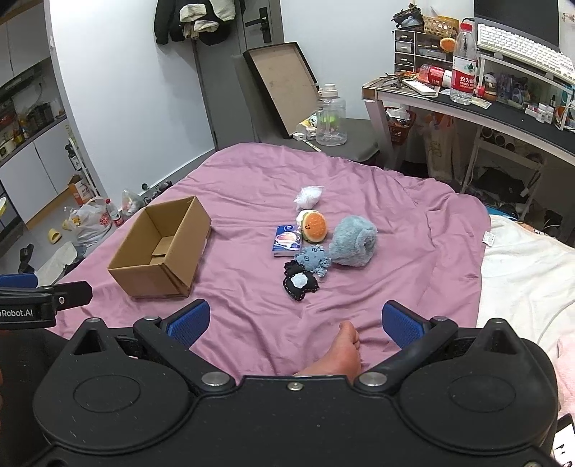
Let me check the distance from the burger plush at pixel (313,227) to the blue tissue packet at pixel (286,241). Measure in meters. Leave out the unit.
0.058
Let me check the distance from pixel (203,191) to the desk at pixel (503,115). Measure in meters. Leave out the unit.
0.872
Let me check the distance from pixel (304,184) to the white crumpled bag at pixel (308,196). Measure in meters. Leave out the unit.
0.112
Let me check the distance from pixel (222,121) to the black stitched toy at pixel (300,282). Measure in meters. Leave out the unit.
1.667
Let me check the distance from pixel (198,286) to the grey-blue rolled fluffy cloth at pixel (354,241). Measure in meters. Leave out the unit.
0.295
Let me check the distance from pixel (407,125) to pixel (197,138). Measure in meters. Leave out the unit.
1.483
